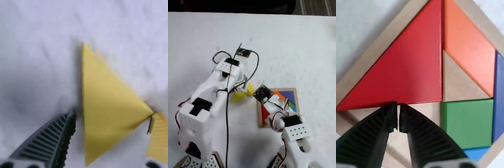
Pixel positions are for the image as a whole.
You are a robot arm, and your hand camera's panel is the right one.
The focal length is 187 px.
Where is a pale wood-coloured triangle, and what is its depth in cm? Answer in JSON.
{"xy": [456, 84], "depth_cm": 12.5}
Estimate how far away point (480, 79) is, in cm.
12.7
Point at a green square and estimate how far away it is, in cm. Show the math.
Pixel: (466, 123)
Endpoints: (465, 100), (469, 148)
Span in the image = √((469 − 465)² + (148 − 100)²) = 48 px
Real span ≈ 3.5 cm
Depth = focal length × real span ÷ span in the image = 187 × 3.5 ÷ 48 = 13.6 cm
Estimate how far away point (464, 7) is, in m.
0.119
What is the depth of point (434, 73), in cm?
12.2
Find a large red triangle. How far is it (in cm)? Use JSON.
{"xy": [406, 69], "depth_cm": 12.0}
